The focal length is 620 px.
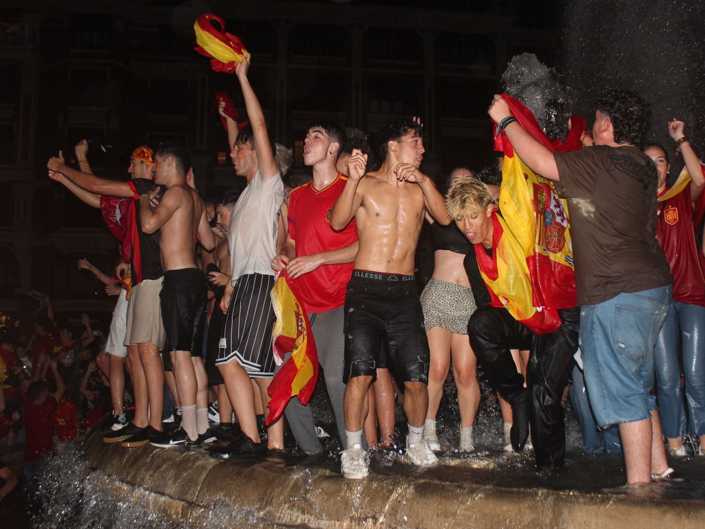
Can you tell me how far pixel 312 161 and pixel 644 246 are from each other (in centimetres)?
263

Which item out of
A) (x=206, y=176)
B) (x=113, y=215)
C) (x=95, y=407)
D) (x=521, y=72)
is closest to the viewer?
(x=113, y=215)

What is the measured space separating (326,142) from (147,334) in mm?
2194

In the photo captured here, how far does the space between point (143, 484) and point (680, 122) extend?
4.91 meters

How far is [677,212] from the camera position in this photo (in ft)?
16.0

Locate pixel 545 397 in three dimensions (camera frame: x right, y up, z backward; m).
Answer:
(1.22, -0.84, -3.86)

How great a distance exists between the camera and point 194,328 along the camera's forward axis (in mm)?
5185

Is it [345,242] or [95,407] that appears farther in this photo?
[95,407]

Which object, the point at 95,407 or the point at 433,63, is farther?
the point at 433,63

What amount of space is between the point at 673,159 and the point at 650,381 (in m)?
5.80

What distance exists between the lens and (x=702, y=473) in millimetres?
3586

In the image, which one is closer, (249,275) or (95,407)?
(249,275)

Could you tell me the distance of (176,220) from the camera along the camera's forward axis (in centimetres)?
522

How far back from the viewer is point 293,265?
451 cm

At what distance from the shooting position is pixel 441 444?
506 centimetres

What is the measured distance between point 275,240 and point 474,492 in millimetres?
2634

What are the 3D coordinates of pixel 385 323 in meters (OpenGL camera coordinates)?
(0.23, -0.40, -4.16)

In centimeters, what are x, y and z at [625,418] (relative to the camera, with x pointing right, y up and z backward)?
(141, -80, -313)

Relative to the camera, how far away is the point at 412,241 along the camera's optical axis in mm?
4427

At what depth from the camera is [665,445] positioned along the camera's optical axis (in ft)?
14.9

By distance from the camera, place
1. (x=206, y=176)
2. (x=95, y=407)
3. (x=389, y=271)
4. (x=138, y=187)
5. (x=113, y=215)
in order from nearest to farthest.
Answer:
(x=389, y=271) < (x=138, y=187) < (x=113, y=215) < (x=95, y=407) < (x=206, y=176)

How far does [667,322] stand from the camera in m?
4.37

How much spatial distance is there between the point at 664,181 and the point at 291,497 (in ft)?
12.5
